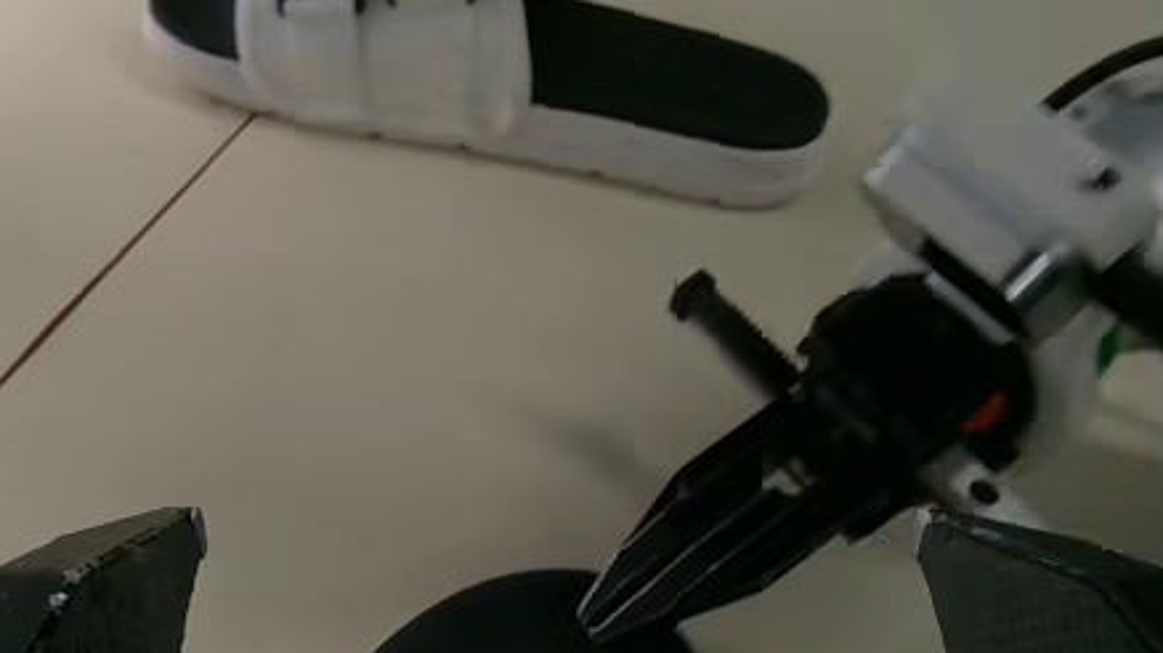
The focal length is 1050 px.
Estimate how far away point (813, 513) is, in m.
0.22
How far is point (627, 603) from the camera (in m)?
0.23
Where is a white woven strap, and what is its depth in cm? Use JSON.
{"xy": [378, 11], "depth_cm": 32.7}
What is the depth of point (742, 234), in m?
0.35
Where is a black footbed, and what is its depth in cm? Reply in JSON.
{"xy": [580, 78], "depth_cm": 35.0}
